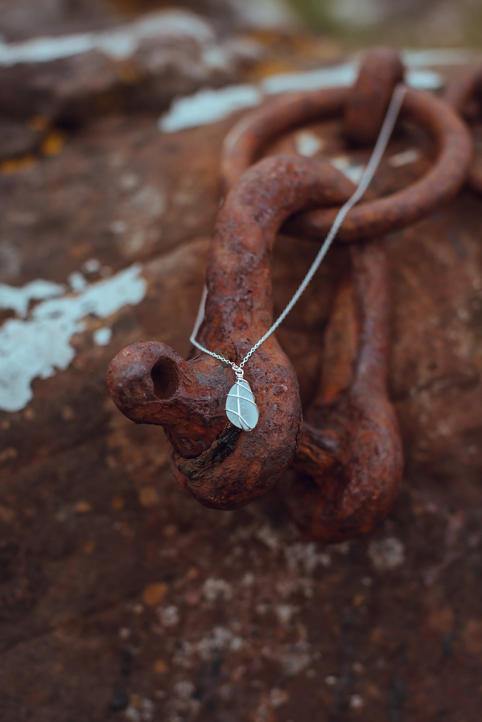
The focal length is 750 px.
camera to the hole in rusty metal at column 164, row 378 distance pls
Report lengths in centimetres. 27.0 cm
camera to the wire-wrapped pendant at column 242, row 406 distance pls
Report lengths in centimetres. 27.4 cm
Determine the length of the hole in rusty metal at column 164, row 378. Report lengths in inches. 0.6 in
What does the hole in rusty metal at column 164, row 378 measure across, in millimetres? 9 mm
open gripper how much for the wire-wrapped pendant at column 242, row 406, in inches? 0.4 in
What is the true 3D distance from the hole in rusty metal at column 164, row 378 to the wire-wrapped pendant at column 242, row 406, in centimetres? 3.0 cm
